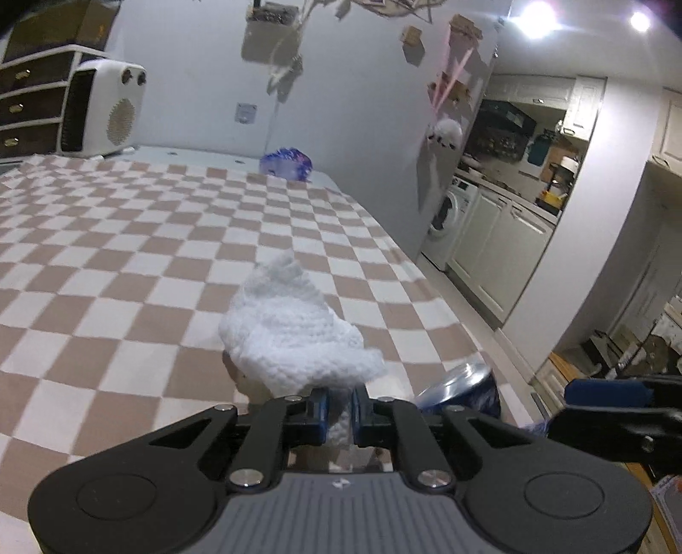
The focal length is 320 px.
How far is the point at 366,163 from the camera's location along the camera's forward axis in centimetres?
87.9

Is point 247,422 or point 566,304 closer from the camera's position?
point 247,422

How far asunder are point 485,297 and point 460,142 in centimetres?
155.9

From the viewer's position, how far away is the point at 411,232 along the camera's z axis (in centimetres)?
104.4

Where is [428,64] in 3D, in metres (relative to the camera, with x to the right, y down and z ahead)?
(0.261, -0.734, 0.710)

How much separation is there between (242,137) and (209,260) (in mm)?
679

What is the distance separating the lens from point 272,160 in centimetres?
57.7

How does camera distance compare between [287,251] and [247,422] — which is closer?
[247,422]

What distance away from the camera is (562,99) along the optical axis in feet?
4.756

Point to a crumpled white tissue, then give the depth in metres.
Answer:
(294, 337), 0.141 metres

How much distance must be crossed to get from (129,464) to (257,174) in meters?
0.582

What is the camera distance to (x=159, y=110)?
65.3 cm

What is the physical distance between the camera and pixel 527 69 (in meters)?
1.632

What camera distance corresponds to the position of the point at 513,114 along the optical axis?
6.855ft

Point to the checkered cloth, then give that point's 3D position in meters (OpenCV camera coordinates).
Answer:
(128, 256), at (-0.190, -0.049, 0.237)

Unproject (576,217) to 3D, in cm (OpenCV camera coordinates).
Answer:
(137.0, -54.1, 141.9)

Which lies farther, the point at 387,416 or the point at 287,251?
the point at 287,251

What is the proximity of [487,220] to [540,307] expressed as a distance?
0.866 meters

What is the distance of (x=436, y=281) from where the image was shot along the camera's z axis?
99.04 inches
